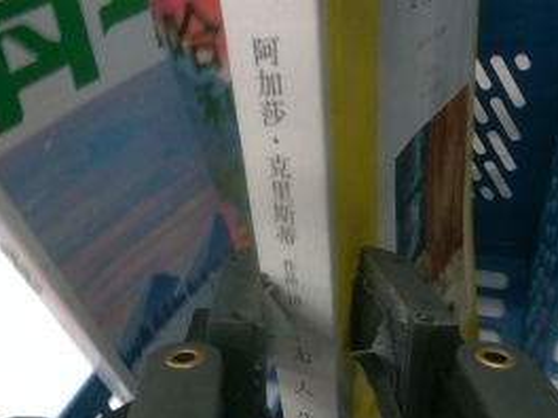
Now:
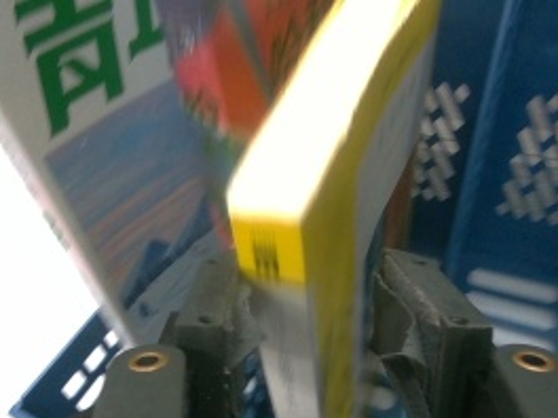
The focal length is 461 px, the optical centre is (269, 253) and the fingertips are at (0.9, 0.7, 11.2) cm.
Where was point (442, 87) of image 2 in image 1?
[494, 60]
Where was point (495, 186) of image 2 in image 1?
out of view
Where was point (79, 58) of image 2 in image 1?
[28, 25]
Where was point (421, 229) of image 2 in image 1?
[486, 237]
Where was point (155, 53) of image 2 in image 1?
[138, 26]
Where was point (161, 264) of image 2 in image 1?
[170, 306]
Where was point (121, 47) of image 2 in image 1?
[89, 15]
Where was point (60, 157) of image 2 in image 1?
[13, 164]
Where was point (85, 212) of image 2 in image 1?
[59, 240]
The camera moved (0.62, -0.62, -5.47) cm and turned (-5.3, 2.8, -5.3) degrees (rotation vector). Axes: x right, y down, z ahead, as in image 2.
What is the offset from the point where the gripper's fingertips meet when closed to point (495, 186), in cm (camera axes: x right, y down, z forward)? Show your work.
Same point in image 1: out of view, so can't triangulate
Estimated depth: about 30.2 cm
Right of the camera = (x - centre x) * depth / focal length = (495 - 269) * 30.2 / 461 = 14.8 cm
Down from the camera = (y - centre y) * depth / focal length = (186 - 253) * 30.2 / 461 = -4.4 cm
Offset = (right, down, depth) - fingertips = (14.8, -4.4, 30.2) - (0.9, 0.7, 11.2) = (13.9, -5.1, 19.0) cm
Between the fingers? no
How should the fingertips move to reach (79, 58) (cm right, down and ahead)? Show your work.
Same point in image 1: (28, 25)
Lens distortion: small
Without the rotation = (28, 25) rotated by (5.3, -2.8, 5.3) degrees = (10, -63)
Shift in y = -63 - 58 = -121 px
Pixels from centre = -63 - 253 = -316 px
Depth = (focal length * move down - pixels from centre * move ahead) / shift = (461 * (-0.62) - (-316) * (-5.47)) / (-121) = (-285.82 - 1728.52) / (-121) = -2014.34 / (-121) = 16.6 cm
Right of the camera: about -7.0 cm
Down from the camera: about -7.2 cm
Offset = (right, down, depth) - fingertips = (-7.0, -7.2, 16.6) - (0.9, 0.7, 11.2) = (-7.9, -7.9, 5.4) cm
Between the fingers? no
